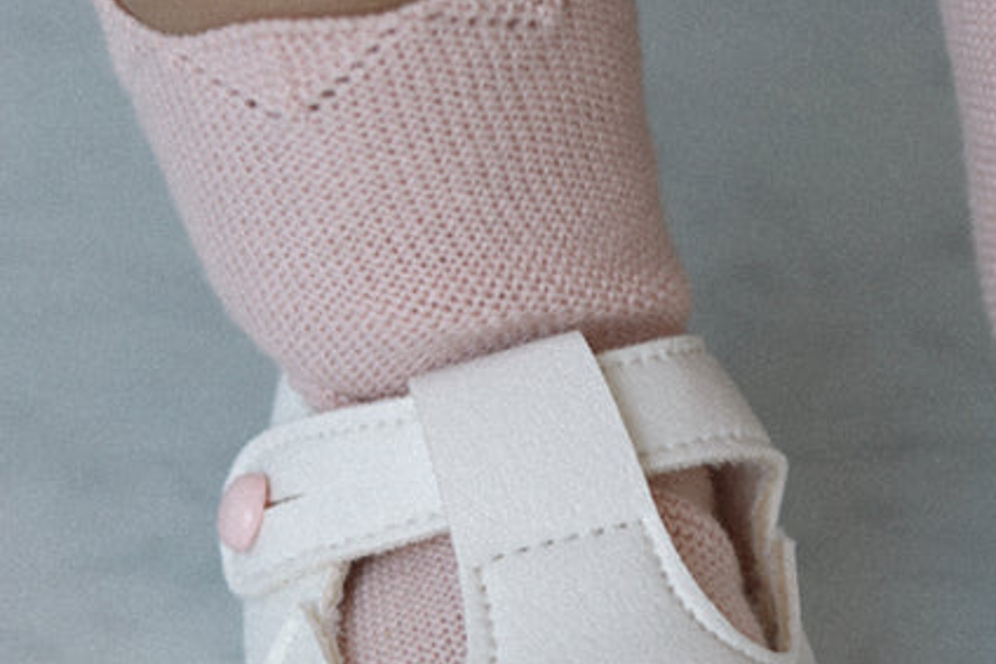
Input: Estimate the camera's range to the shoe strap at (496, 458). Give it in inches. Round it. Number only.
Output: 21
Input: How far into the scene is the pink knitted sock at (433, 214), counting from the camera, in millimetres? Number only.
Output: 526
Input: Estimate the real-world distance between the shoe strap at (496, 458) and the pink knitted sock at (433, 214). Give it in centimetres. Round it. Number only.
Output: 3
